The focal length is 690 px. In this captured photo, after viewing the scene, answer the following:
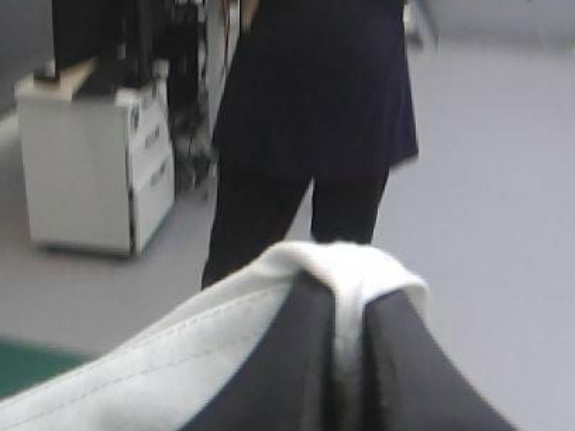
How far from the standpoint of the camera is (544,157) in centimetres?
279.1

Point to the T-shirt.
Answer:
(71,424)

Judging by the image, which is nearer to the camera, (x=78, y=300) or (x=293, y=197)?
(x=293, y=197)

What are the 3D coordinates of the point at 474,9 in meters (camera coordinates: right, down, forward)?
(0.920, -1.016, 3.305)

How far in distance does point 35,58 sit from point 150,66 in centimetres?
114.8

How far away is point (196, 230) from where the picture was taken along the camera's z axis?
7.647 feet

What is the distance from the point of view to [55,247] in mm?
2216

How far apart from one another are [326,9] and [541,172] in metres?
1.878

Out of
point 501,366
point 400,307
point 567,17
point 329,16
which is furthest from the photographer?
point 567,17

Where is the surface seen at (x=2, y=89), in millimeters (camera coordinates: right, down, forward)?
(-1121, -503, 2817)

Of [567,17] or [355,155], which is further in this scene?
[567,17]

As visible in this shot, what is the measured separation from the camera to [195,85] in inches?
94.43

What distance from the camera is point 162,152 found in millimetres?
2210

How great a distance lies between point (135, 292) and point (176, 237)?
28.9 centimetres

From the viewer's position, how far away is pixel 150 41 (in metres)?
2.045

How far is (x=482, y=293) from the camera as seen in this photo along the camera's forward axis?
2.059 m

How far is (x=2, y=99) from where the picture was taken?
2.832 m

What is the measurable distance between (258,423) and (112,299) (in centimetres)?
201.4
